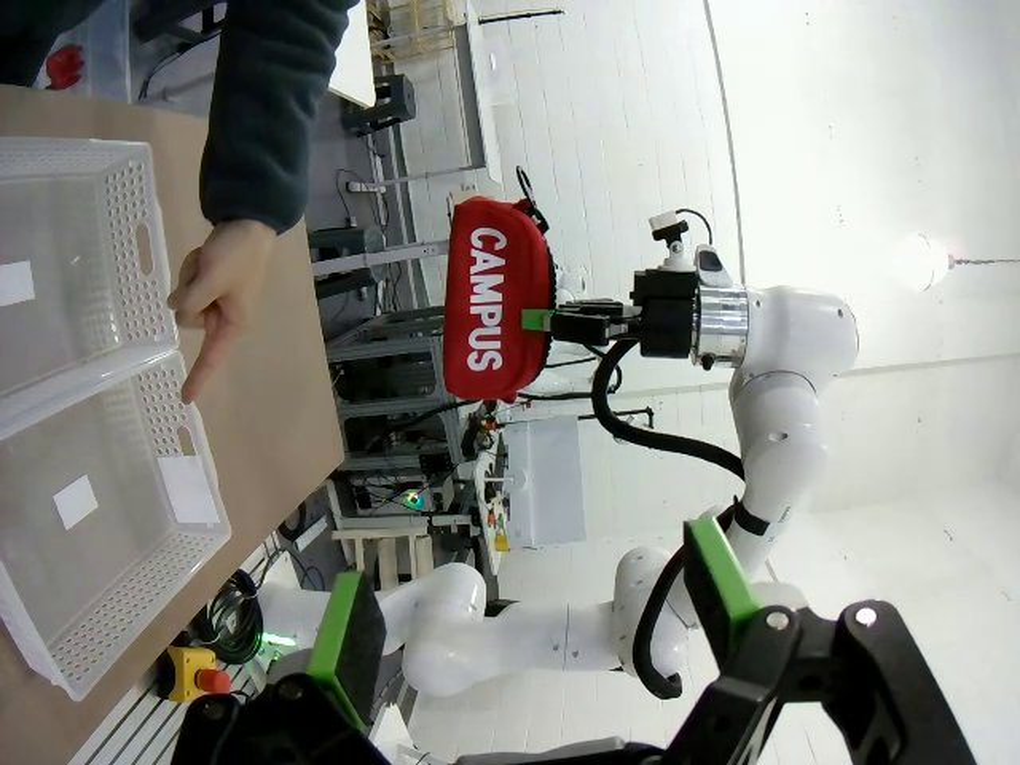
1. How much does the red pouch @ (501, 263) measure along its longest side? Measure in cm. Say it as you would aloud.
twenty centimetres
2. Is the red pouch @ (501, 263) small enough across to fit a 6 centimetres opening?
no
